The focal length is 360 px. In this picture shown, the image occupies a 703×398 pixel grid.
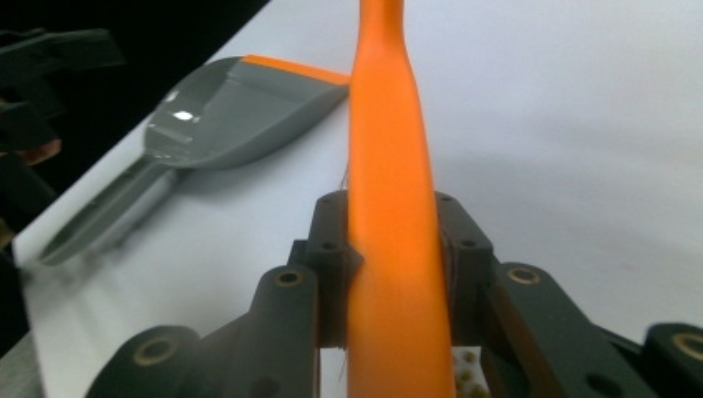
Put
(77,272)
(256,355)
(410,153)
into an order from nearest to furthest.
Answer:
(256,355) < (410,153) < (77,272)

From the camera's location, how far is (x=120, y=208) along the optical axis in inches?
10.44

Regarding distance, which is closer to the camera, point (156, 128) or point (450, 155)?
point (450, 155)

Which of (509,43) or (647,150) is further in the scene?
(509,43)

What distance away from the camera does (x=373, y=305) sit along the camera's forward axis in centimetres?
7.4

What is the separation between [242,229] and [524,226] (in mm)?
171

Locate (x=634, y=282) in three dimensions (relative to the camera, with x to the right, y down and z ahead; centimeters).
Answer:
(10.9, 3.2, 13.7)

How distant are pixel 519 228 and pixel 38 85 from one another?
313 millimetres

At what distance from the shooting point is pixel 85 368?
0.230 meters

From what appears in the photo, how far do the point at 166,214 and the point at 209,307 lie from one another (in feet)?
0.363

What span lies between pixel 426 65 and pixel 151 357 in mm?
255

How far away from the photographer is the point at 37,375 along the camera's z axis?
289 millimetres

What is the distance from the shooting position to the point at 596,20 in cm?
21.9

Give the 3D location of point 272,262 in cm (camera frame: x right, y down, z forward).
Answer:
(-4.6, 3.8, 21.6)

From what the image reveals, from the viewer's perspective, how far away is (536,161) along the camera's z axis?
18.2 centimetres

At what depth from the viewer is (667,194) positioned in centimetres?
14.9

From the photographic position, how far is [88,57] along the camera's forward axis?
0.806ft

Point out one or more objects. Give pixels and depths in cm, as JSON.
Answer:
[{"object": "brush handle", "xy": [387, 125], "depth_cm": 8.6}]
